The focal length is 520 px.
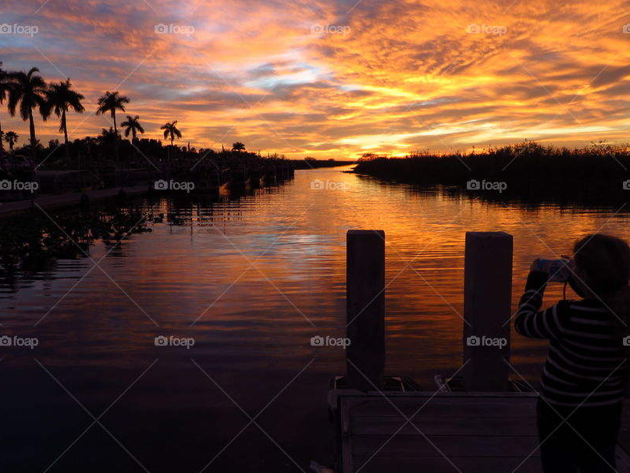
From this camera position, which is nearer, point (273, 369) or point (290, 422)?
point (290, 422)

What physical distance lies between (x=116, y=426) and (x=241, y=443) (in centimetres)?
137

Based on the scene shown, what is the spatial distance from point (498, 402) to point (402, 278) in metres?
7.47

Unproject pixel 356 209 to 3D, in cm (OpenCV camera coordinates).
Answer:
(254, -165, 3174)

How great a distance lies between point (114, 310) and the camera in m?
9.61

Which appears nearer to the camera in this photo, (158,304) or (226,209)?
(158,304)

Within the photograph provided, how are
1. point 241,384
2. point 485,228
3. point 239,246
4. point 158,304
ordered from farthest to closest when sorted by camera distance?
1. point 485,228
2. point 239,246
3. point 158,304
4. point 241,384

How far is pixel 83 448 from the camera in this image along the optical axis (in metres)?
5.01

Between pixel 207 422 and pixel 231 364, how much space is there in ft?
4.94

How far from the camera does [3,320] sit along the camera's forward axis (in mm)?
8951

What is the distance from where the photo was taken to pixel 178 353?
24.2 feet

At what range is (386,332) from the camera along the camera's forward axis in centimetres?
828

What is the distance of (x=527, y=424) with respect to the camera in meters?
4.38

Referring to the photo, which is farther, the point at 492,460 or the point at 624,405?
the point at 624,405

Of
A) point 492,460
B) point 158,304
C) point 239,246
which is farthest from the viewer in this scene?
point 239,246

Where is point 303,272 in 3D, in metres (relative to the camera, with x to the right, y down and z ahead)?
(-0.29, 0.90, 13.05)

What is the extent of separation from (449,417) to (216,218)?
23419 mm

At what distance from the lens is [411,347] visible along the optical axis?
300 inches

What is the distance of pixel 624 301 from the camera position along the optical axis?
2551mm

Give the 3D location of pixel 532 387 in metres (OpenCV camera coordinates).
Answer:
(2.52, 1.75, 6.00)

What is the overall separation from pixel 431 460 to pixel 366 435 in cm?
57

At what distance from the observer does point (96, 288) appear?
11347mm

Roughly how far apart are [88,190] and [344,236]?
34.9m
